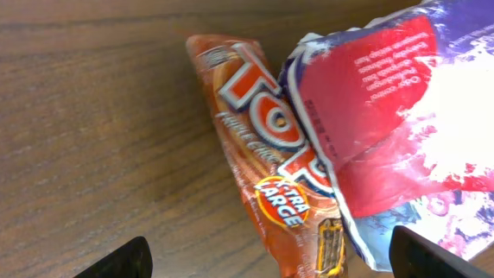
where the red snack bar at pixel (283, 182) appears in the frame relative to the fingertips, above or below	Above.
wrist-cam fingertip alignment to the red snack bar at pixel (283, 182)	0.9 cm right, 0.9 cm up.
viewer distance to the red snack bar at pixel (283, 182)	12.3 cm.
